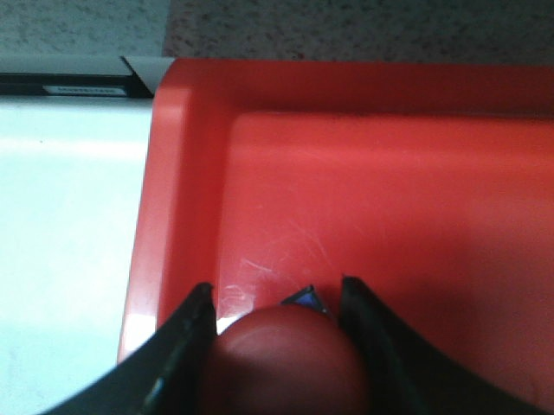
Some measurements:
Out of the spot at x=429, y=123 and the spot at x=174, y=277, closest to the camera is the spot at x=174, y=277.
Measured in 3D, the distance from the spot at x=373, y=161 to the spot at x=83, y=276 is 12.9 cm.
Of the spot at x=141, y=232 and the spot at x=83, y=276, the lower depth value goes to the spot at x=141, y=232.
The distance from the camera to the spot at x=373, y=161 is 17.5 cm.
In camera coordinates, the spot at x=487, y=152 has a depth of 17.2 cm.
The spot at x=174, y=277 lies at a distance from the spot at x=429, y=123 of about 11.8 cm.
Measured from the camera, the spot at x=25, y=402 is 16.5 cm away.
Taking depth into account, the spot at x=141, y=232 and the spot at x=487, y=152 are 13.6 cm apart.
